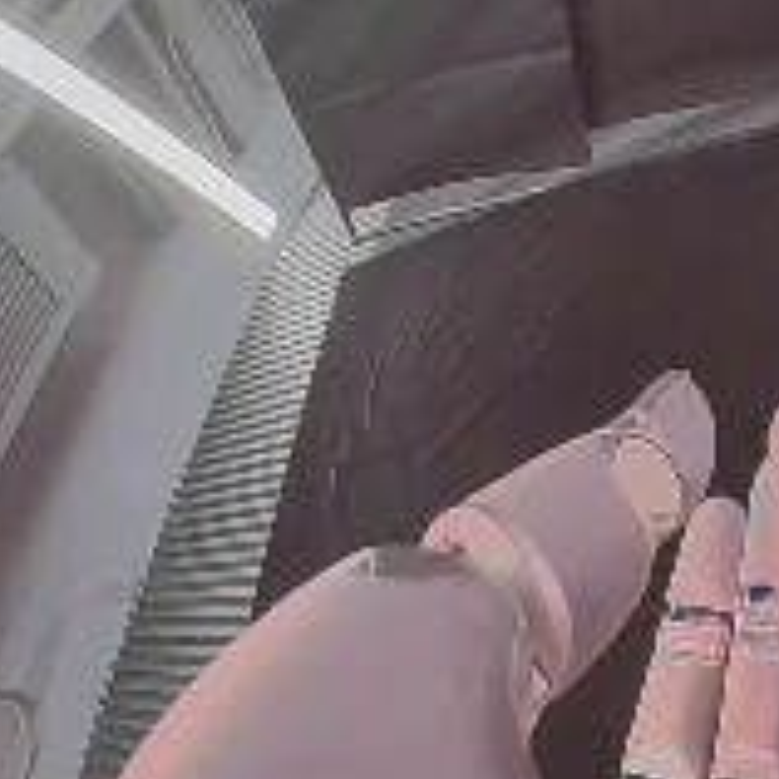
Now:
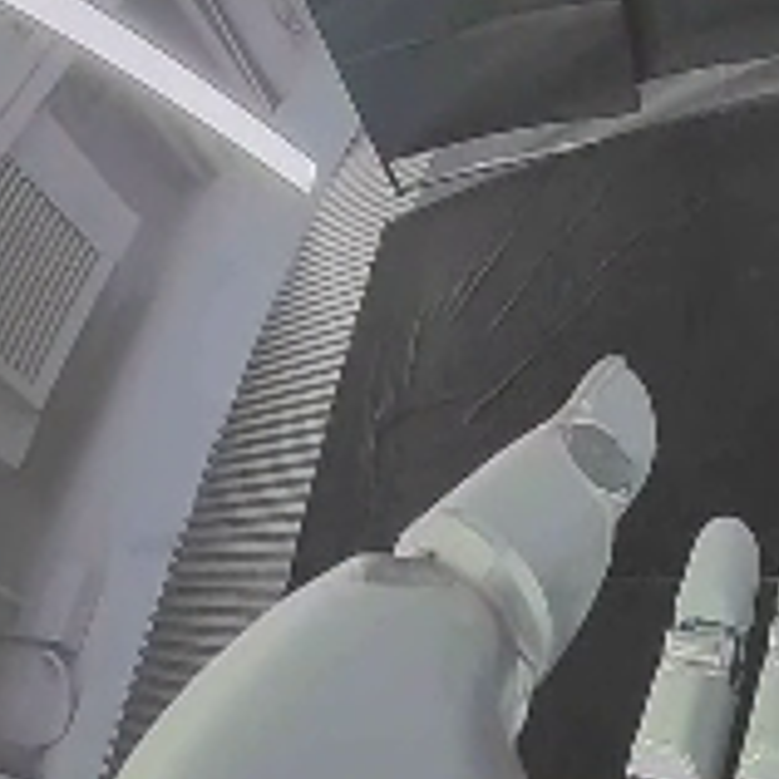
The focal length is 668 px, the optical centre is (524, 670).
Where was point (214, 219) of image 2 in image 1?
[175, 268]
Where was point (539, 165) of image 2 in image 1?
[491, 214]
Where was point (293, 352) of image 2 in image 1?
[253, 399]
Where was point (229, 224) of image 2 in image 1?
[190, 273]
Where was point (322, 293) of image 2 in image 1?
[279, 342]
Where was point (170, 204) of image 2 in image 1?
[131, 253]
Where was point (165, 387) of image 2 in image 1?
[125, 435]
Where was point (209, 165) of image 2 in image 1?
[171, 213]
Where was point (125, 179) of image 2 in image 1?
[87, 228]
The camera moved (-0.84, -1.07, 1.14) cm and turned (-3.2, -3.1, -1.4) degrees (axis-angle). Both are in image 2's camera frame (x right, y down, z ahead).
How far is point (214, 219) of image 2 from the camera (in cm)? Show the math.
Same point in image 1: (175, 268)
Lens distortion: too large to triangulate
Estimated depth ~ 192.2 cm
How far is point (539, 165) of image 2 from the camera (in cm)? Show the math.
Same point in image 1: (491, 214)
Lens distortion: too large to triangulate
Estimated depth ~ 120.4 cm
